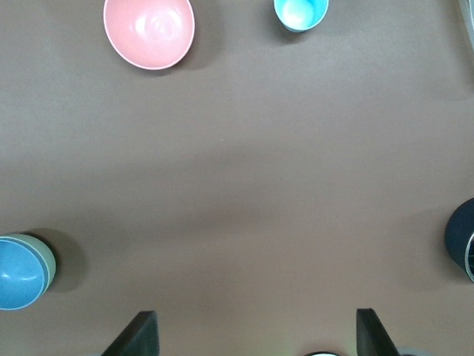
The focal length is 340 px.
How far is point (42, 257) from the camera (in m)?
0.60
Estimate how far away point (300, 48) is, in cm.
56.1
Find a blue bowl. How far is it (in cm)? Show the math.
Pixel: (17, 273)
Edge pixels: (28, 235), (28, 305)
Size in pixels = 305 - 235 = 70 px
Real size ~ 13.0 cm
Depth = focal length * real size / size in pixels = 340 * 13.0 / 70 = 63.1 cm
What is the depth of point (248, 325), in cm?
70.4
